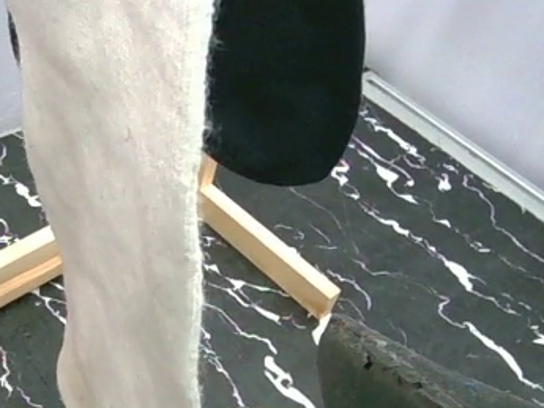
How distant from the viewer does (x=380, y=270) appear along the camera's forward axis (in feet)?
1.71

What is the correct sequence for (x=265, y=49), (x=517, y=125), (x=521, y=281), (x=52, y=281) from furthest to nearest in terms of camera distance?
1. (x=517, y=125)
2. (x=521, y=281)
3. (x=52, y=281)
4. (x=265, y=49)

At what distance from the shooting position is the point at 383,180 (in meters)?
0.60

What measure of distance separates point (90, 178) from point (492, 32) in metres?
0.60

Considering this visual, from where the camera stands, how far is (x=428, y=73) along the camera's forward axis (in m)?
0.73

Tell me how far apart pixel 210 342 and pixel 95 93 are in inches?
13.15

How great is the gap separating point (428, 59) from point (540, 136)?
0.424 feet

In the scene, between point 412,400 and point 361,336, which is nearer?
point 412,400

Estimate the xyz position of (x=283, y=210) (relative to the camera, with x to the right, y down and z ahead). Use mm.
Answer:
(6, 6, 545)

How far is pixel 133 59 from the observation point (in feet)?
0.35

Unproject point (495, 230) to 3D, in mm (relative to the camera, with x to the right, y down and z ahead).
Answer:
(171, 23, 585)

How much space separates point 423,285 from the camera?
1.710ft

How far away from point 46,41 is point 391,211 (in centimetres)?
46.4

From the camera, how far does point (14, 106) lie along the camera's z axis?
52.5cm

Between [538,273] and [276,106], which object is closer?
[276,106]

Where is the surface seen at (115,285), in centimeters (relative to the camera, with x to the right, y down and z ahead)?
(-3.3, 1.8, 14.2)

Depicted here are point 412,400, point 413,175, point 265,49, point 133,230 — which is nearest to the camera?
point 412,400

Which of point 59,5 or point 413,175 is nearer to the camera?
point 59,5

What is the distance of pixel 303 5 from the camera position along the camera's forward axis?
0.24m

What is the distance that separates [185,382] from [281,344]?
0.33 meters

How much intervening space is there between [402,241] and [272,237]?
4.62 inches

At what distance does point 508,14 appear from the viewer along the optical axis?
65.8 centimetres

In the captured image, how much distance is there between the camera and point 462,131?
72.5 centimetres
